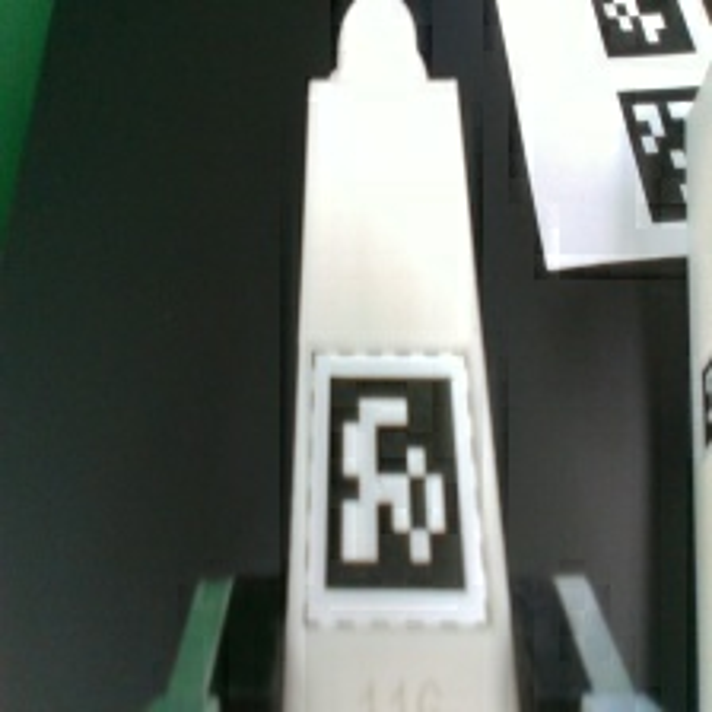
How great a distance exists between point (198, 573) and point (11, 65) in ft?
0.60

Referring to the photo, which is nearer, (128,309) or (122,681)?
(122,681)

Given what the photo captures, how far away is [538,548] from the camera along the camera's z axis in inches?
7.10

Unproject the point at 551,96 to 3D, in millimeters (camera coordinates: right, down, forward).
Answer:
(95, -71, 250)

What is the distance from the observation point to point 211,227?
0.729 ft

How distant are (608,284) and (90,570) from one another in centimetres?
21.3

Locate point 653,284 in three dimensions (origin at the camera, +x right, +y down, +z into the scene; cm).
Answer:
(12.5, -1.6, 21.6)

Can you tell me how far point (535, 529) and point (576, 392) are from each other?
0.04 metres

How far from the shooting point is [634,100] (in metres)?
0.25

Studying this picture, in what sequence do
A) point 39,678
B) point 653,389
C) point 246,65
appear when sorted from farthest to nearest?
point 246,65 → point 653,389 → point 39,678

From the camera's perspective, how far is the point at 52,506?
0.599ft

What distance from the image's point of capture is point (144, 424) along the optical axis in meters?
0.19

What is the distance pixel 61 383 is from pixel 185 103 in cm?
9.4

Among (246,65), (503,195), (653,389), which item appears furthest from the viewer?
(246,65)

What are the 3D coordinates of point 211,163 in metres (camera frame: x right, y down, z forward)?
(-0.070, -0.049, 0.234)

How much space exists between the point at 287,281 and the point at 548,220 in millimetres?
117

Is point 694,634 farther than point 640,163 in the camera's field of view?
No

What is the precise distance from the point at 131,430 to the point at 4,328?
6.4 centimetres

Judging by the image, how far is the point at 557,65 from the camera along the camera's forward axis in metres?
0.26

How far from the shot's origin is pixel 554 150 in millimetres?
239

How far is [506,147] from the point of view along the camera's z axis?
0.24m

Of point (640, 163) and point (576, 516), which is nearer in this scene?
point (576, 516)

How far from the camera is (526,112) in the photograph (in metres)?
0.25
